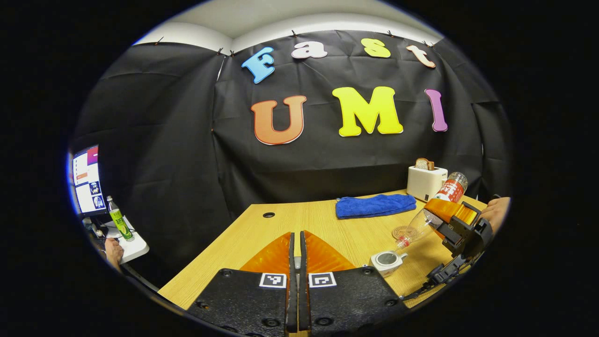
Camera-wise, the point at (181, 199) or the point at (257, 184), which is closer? point at (181, 199)
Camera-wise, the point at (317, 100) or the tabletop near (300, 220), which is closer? tabletop near (300, 220)
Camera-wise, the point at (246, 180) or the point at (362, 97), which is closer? point at (362, 97)
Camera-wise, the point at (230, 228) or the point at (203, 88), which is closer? point at (230, 228)
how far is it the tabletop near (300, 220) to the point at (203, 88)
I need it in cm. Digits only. 98.5
